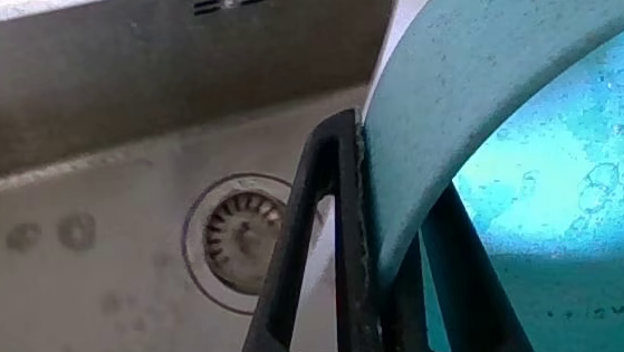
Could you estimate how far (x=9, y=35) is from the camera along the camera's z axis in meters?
0.41

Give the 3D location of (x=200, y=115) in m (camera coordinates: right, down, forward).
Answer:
(-0.093, -0.050, 0.598)

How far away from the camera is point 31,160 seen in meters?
0.56

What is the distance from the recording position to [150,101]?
1.799 feet

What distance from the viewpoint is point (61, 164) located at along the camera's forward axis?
0.58 m

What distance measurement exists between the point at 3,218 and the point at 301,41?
0.886 feet

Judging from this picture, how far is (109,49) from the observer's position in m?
0.47

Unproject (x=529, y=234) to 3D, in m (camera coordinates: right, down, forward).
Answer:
(0.054, 0.014, 0.181)

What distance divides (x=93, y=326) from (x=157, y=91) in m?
0.18

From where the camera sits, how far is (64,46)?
1.452ft

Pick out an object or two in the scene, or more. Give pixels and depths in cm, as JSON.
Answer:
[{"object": "sink", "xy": [25, 83], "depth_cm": 46.4}]

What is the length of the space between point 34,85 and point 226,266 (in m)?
0.21

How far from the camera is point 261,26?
1.673 feet

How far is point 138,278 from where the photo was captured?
1.859ft

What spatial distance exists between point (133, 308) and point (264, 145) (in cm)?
17.5
